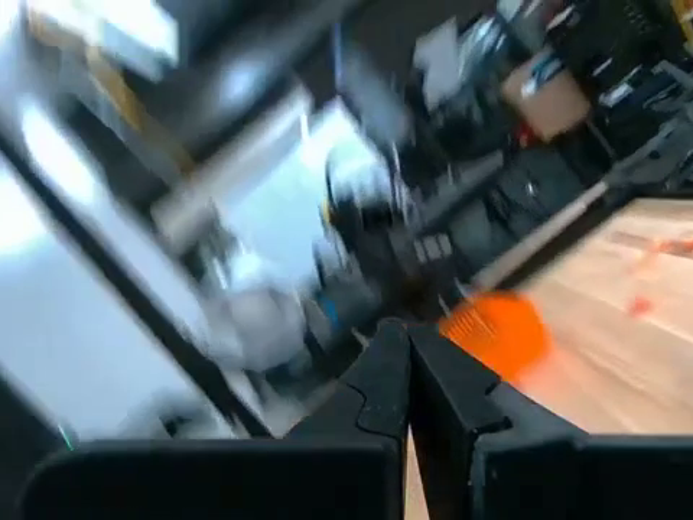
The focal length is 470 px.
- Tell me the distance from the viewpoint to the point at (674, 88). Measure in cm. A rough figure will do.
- The camera is 320 centimeters from the point at (674, 88).
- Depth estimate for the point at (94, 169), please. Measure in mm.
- Estimated at 3450 millimeters.
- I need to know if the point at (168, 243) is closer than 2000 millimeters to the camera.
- No.
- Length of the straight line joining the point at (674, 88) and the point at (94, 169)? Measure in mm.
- 4206 millimeters or so.
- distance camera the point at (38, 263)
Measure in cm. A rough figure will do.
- Around 273 centimeters.
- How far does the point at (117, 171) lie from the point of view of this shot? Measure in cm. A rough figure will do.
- Looks like 345 centimeters.
